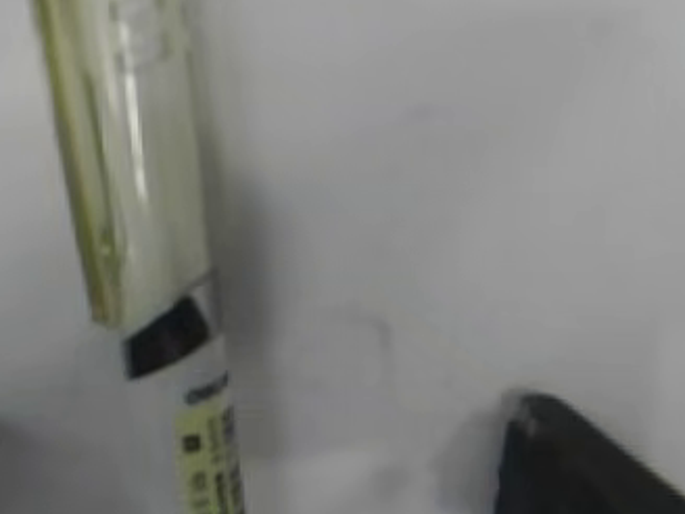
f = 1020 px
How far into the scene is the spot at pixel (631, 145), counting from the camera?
4.6 inches

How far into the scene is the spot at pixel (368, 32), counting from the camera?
4.4 inches

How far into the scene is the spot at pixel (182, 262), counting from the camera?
4.2 inches

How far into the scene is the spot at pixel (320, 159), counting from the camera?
4.5 inches

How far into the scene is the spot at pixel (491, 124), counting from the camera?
4.5 inches

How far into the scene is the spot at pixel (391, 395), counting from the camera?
4.8 inches

